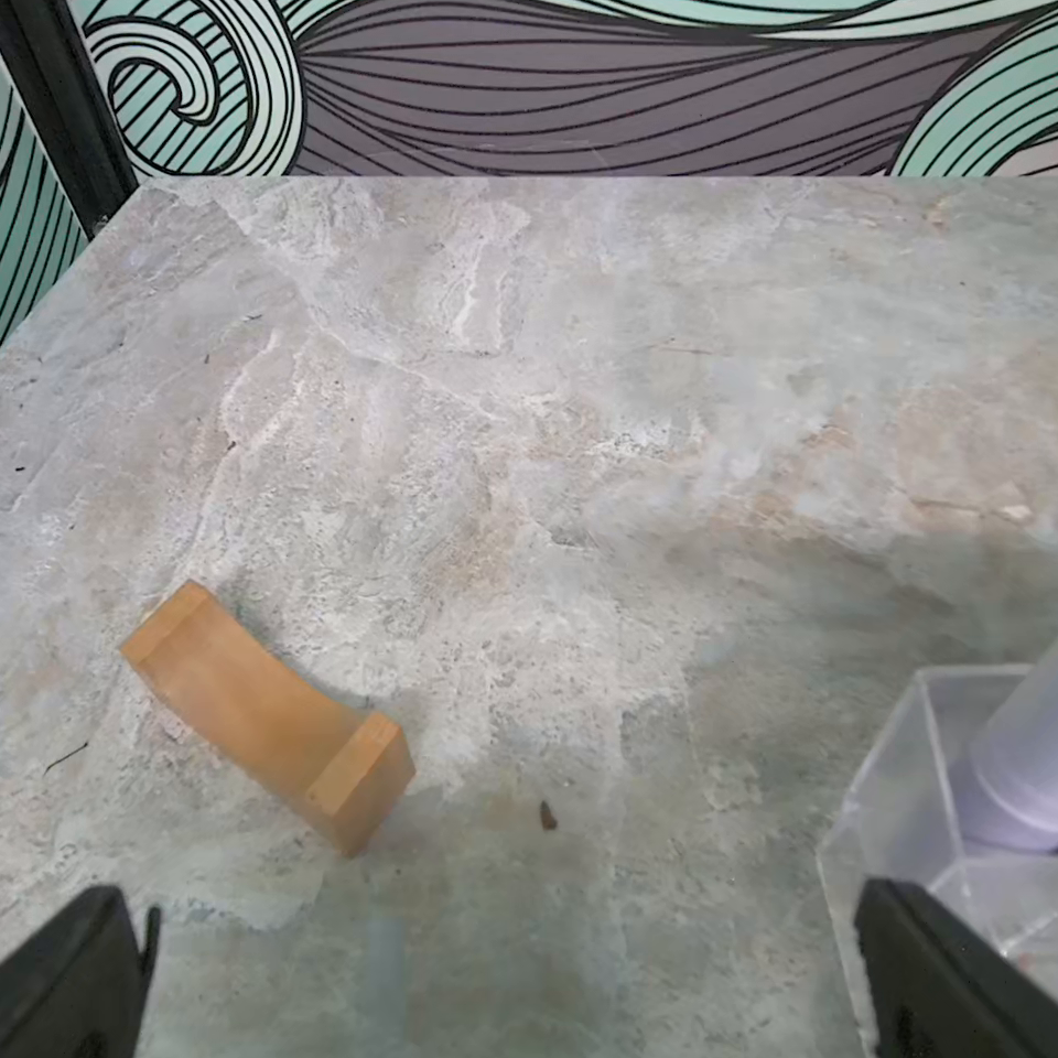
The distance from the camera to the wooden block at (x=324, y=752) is 18 cm.
